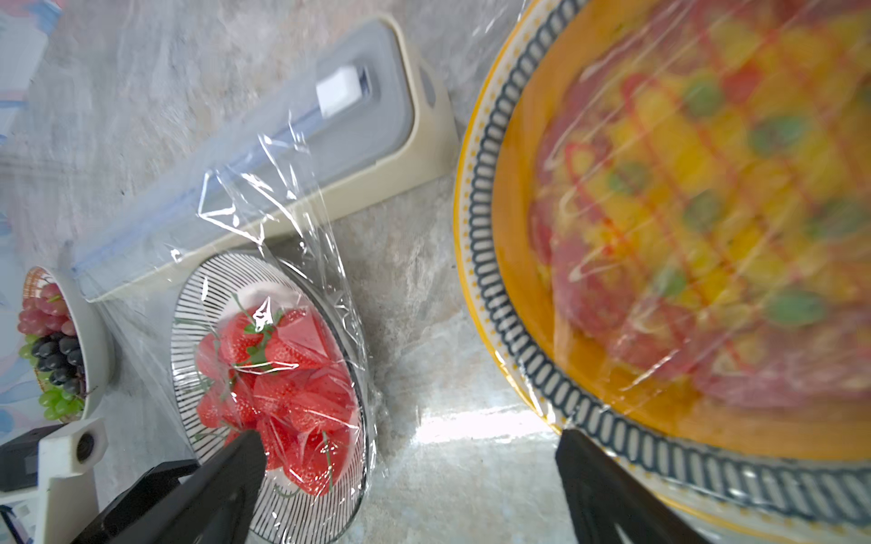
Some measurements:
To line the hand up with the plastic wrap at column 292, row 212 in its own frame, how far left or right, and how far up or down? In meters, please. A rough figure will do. It's 0.07 meters to the left and 0.04 meters up.
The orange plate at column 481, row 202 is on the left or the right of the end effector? Right!
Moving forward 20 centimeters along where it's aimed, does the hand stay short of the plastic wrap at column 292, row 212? Nope.
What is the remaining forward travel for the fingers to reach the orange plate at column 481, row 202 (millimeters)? 42 millimeters from the fingertips.
